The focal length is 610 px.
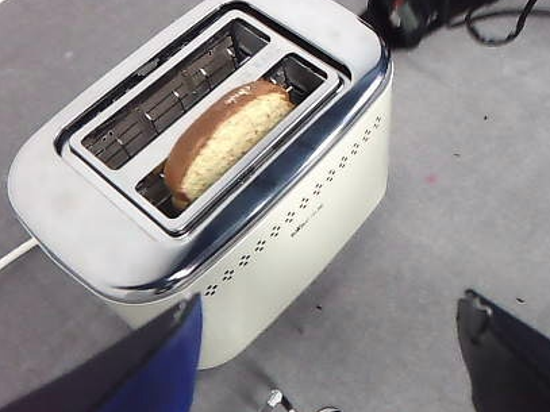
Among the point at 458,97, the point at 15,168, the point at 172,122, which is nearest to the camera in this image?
the point at 15,168

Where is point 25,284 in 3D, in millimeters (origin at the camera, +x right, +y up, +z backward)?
(-220, -69, -571)

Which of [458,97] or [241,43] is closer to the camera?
[241,43]

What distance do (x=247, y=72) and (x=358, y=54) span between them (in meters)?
0.077

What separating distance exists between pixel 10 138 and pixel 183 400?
1.957ft

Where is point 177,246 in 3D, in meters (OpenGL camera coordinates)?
(-0.056, -0.023, -0.362)

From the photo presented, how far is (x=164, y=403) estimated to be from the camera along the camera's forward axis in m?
0.110

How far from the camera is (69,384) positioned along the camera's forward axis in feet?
0.311

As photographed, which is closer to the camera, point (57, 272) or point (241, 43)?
point (241, 43)

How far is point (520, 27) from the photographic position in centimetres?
63.6

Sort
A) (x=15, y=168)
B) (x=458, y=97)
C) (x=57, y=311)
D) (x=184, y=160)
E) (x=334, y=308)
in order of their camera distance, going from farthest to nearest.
(x=458, y=97) > (x=57, y=311) > (x=334, y=308) > (x=15, y=168) > (x=184, y=160)

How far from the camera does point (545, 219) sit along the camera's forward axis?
529 mm

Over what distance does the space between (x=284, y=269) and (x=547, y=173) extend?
0.279 meters

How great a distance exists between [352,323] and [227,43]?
0.245 metres

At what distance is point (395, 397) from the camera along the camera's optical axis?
1.558 ft

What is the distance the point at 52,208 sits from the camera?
386mm

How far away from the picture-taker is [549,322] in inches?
19.10

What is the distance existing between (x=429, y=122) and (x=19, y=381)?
0.430 metres

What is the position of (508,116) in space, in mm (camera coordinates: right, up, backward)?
(231, 88, -587)

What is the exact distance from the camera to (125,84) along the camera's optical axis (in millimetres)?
430

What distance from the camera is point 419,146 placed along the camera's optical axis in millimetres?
584

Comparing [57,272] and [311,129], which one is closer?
[311,129]

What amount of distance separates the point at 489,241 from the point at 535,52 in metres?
0.232
